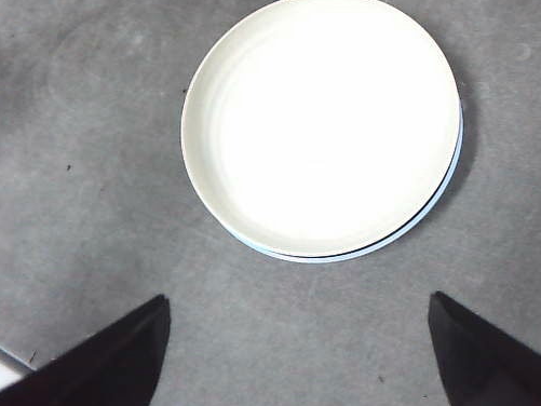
the white plate @ column 321, row 124 z distance from camera ... 0.38 m
camera depth of point column 88, row 267 ... 0.41 m
camera-to-point column 105, row 100 distance ... 0.45 m
depth at point column 55, row 13 ... 0.51 m
front-most of point column 48, row 62, point column 464, row 324 ... point column 464, row 324
